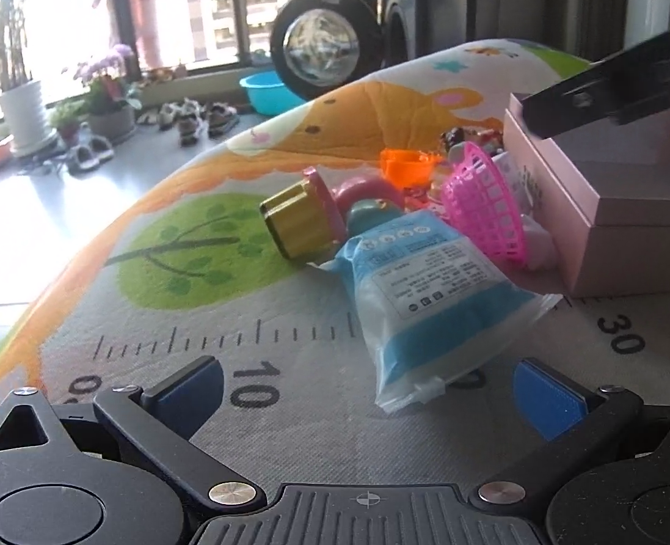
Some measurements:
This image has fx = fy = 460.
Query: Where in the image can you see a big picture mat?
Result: (x=219, y=238)
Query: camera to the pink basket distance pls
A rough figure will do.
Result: 25 centimeters.
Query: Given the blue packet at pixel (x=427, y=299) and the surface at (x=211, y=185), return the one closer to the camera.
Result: The blue packet at pixel (x=427, y=299).
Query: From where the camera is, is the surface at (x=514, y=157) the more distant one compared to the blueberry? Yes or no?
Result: Not in view.
